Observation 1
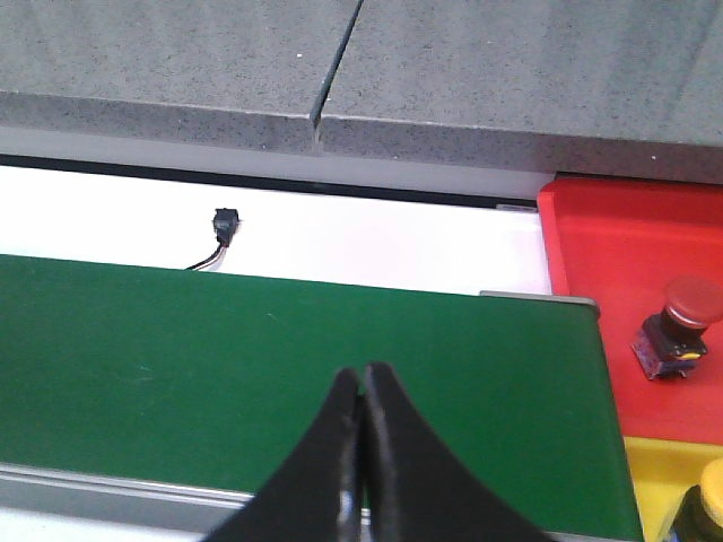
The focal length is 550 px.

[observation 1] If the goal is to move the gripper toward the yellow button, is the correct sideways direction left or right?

Right.

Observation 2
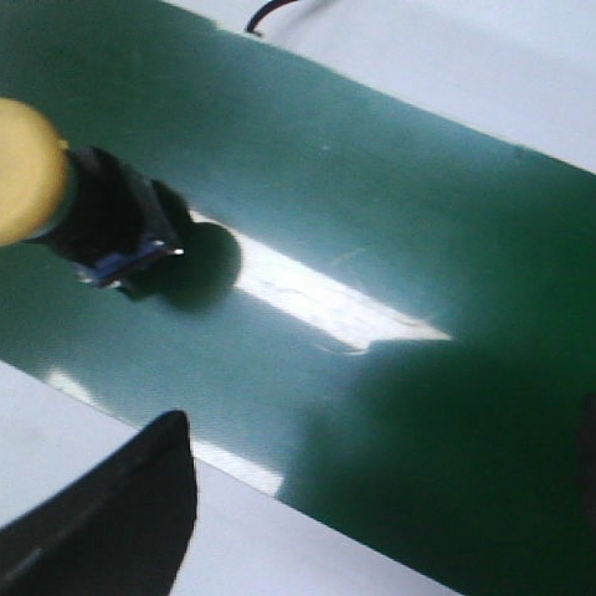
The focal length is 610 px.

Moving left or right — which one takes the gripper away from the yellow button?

Right.

